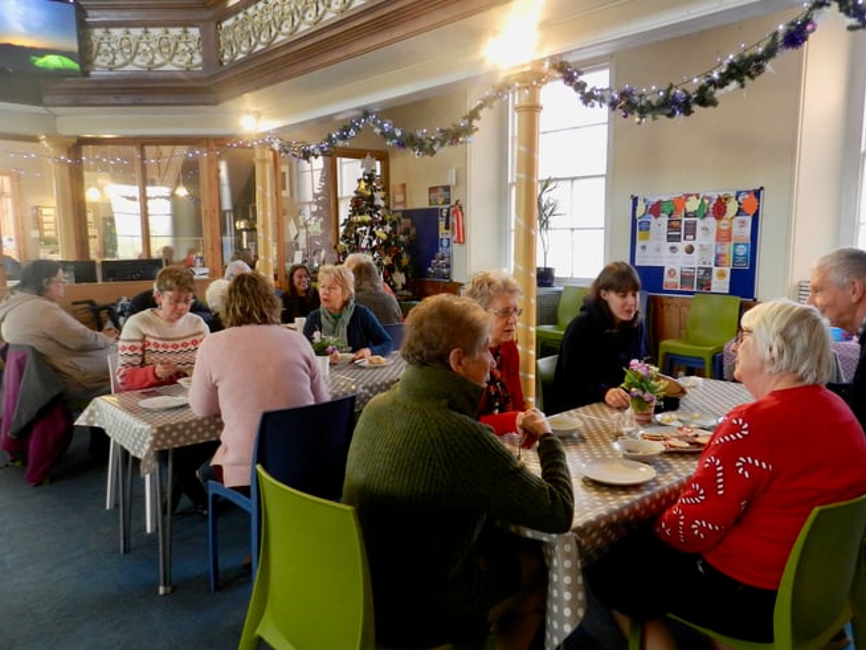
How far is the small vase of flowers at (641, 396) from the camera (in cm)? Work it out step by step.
Endpoints: (642, 360), (642, 424)
True span: about 22.0 cm
Apparent span = 424 - 360 = 64 px
Focal length: about 660 px
Depth = focal length * true span / apparent span = 660 * 22.0 / 64 = 226.9 cm
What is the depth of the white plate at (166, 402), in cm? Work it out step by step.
Endpoints: (138, 405), (188, 399)
True span: about 20.1 cm
Apparent span = sqrt((188 - 138)^2 + (405 - 399)^2) = 50 px
Depth = focal length * true span / apparent span = 660 * 20.1 / 50 = 265.3 cm
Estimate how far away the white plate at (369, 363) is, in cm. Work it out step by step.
Endpoints: (353, 363), (388, 361)
True span: about 18.1 cm
Apparent span = sqrt((388 - 353)^2 + (363 - 361)^2) = 35 px
Depth = focal length * true span / apparent span = 660 * 18.1 / 35 = 341.3 cm
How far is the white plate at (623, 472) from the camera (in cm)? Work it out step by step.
Endpoints: (581, 471), (656, 471)
True span: about 20.7 cm
Apparent span = 656 - 581 = 75 px
Depth = focal length * true span / apparent span = 660 * 20.7 / 75 = 182.2 cm
